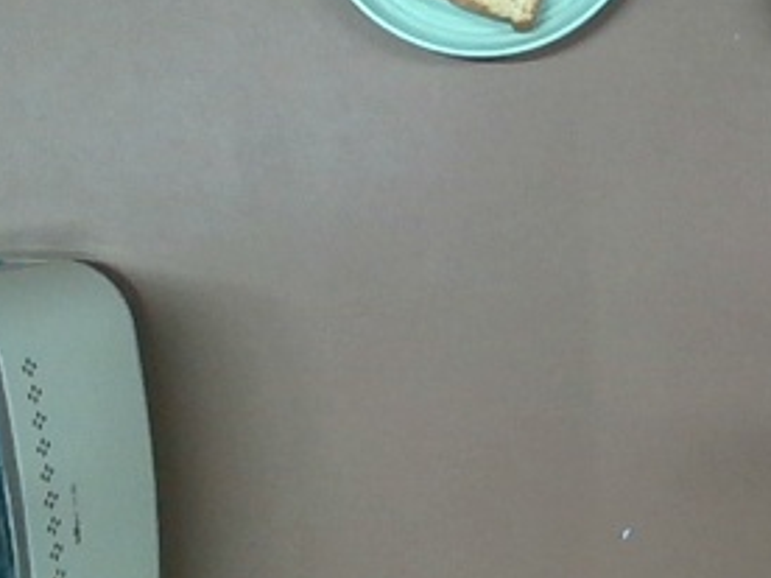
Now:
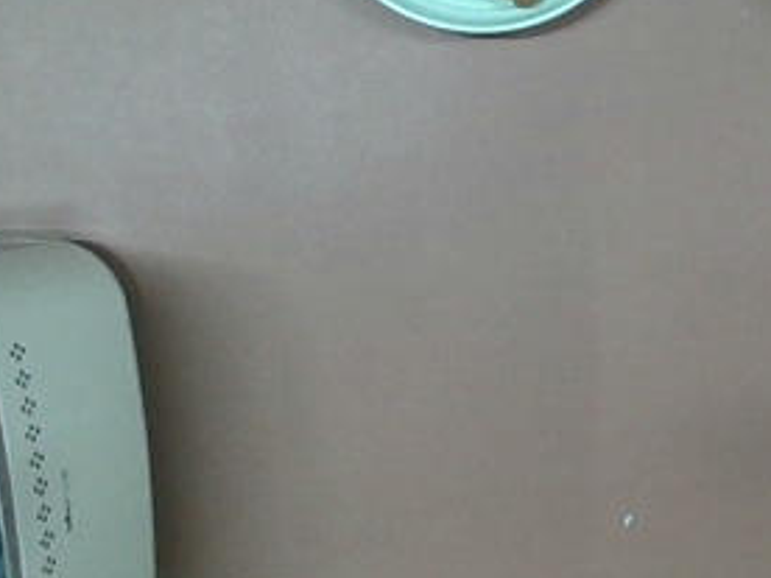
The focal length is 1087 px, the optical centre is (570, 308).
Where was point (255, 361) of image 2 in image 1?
[259, 378]
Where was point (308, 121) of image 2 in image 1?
[312, 143]
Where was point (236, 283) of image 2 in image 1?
[240, 302]
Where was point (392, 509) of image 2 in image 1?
[394, 524]
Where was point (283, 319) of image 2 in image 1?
[287, 337]
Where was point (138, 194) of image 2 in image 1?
[145, 214]
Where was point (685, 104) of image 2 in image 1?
[680, 125]
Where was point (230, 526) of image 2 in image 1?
[234, 541]
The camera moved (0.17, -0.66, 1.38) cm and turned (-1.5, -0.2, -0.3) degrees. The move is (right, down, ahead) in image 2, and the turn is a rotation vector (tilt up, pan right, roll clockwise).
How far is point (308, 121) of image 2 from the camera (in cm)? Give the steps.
Match in image 1: (312, 143)
Lens distortion: small
Corrected for the turn = (312, 143) rotated by (1.5, 0.2, 0.3) degrees = (316, 113)
Parallax in x = 316 - 308 = 8 px, too small to triangulate
Depth ≈ 63.7 cm
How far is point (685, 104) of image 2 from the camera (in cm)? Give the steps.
Match in image 1: (680, 125)
Lens distortion: small
Corrected for the turn = (680, 125) rotated by (1.5, 0.2, 0.3) degrees = (685, 96)
Parallax in y = 96 - 104 = -8 px, too small to triangulate
Depth ≈ 63.2 cm
